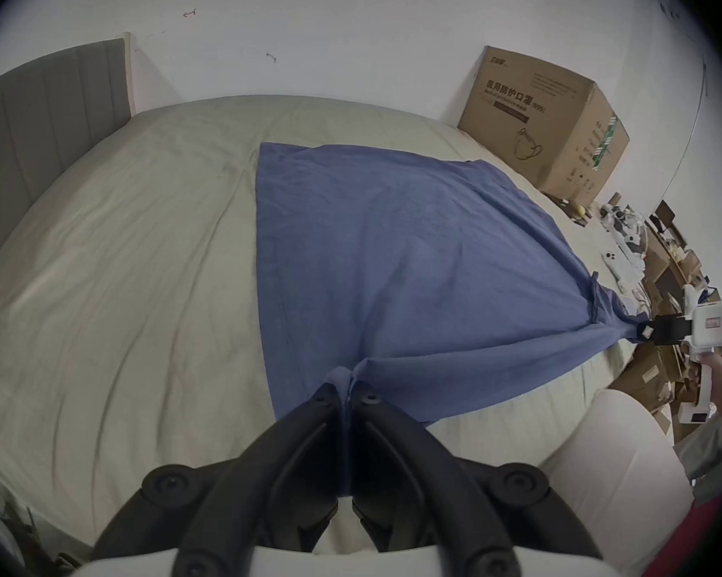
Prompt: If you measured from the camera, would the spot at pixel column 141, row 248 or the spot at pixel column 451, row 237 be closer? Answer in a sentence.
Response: Comparing the spot at pixel column 141, row 248 and the spot at pixel column 451, row 237, the smaller distance from the camera belongs to the spot at pixel column 141, row 248.

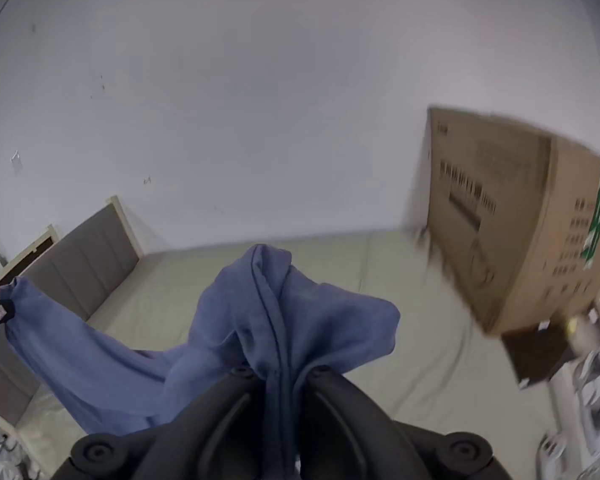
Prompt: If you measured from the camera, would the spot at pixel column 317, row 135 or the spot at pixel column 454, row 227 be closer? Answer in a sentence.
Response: Comparing the spot at pixel column 317, row 135 and the spot at pixel column 454, row 227, the smaller distance from the camera belongs to the spot at pixel column 454, row 227.

